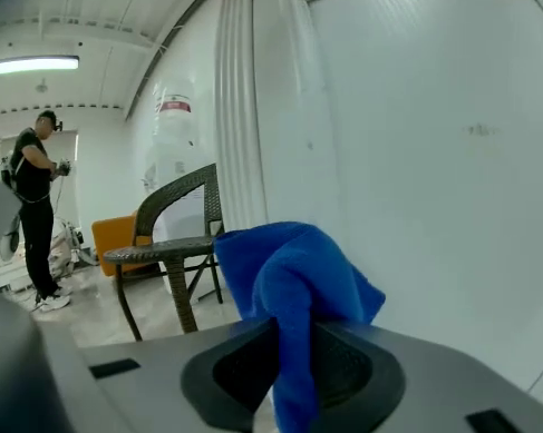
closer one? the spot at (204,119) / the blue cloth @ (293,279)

The blue cloth @ (293,279).

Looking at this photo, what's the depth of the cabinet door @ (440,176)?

2.2 inches.

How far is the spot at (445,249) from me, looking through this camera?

2.3 inches.

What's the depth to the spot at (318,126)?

3.6 inches.

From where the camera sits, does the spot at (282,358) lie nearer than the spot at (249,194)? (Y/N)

Y.

